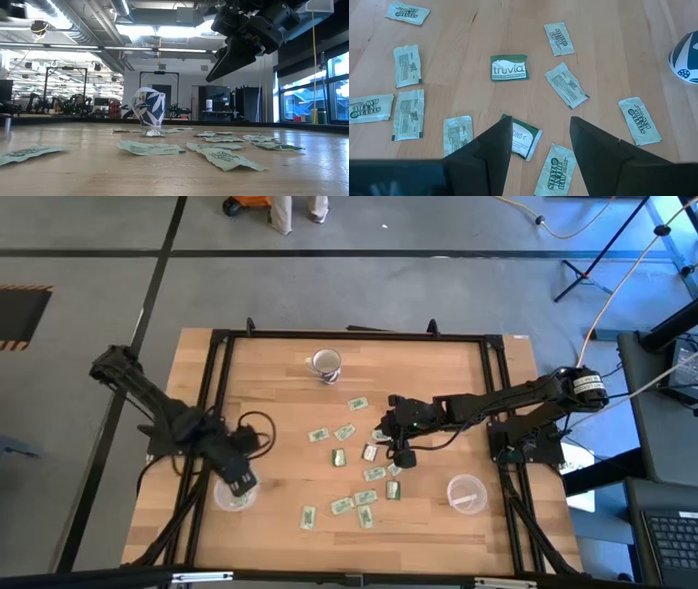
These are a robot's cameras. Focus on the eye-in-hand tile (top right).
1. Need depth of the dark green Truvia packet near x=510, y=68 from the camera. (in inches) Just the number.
10
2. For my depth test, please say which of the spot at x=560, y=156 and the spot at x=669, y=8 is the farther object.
spot at x=669, y=8
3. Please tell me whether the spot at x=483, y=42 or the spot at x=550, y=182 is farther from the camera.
spot at x=483, y=42
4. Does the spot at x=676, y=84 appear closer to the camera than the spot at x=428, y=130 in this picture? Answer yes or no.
No
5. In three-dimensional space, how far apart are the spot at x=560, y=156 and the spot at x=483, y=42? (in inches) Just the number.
7
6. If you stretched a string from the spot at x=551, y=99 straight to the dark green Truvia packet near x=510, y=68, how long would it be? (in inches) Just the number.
3
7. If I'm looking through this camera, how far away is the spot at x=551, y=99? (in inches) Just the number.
9
